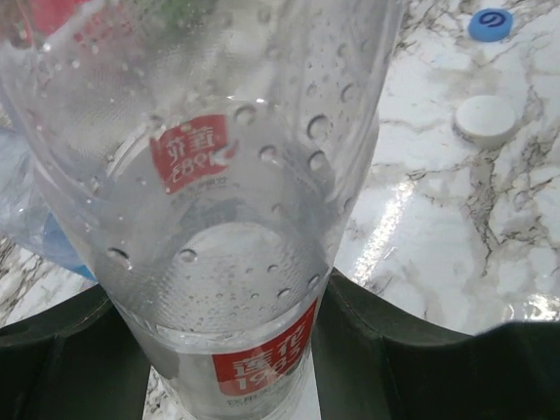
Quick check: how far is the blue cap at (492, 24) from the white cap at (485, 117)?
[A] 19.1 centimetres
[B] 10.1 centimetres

B

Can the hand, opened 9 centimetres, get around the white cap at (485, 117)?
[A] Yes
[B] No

A

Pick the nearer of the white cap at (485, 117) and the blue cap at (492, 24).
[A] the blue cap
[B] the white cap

B

